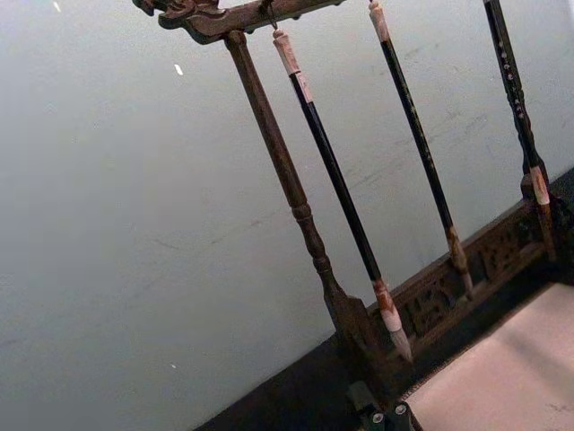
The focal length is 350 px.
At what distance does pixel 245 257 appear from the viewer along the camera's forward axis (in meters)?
0.394

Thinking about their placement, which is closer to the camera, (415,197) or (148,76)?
(148,76)

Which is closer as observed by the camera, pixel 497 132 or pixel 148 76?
pixel 148 76

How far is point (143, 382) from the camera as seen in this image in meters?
0.379

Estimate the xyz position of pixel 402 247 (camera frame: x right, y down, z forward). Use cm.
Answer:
(14.9, 4.9, 46.3)

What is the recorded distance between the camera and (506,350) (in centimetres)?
25.0

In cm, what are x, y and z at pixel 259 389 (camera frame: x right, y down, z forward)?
(-2.7, 16.7, 32.9)

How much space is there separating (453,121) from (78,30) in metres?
0.427

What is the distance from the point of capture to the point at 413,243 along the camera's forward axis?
46.8 cm

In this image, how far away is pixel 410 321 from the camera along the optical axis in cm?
24.6

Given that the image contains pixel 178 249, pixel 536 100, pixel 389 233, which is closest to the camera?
pixel 178 249

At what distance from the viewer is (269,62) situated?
1.197 ft

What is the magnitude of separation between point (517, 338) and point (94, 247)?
36.8cm

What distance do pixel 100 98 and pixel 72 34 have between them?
0.055m

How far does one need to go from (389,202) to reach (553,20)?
0.351m

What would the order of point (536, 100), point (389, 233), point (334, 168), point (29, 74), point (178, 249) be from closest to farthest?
point (334, 168)
point (29, 74)
point (178, 249)
point (389, 233)
point (536, 100)

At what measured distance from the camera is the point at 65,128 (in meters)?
0.313

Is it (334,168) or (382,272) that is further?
(382,272)

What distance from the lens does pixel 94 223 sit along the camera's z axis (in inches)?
13.21

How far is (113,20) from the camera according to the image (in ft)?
1.018

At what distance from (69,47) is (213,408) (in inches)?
15.76

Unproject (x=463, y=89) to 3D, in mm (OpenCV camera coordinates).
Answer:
(226, -156, 454)

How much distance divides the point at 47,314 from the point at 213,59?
0.294m
